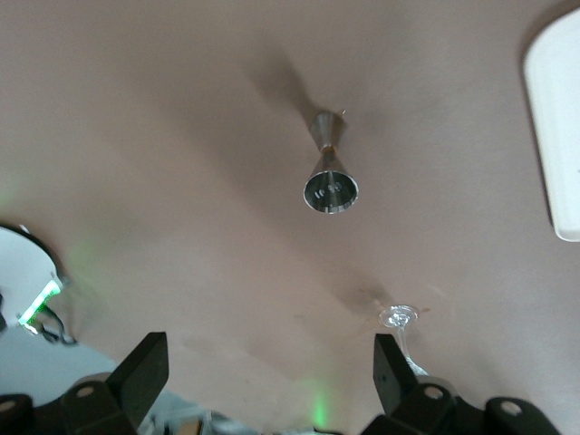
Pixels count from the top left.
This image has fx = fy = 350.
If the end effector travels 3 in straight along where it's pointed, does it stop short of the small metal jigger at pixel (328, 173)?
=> Yes
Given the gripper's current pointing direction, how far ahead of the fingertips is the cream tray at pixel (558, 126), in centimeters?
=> Something like 22.1 cm.
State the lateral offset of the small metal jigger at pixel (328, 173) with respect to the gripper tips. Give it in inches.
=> 1.6 in to the right or so.
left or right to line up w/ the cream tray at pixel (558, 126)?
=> Right, no doubt.
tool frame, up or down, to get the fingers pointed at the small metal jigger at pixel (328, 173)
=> Move the gripper up.
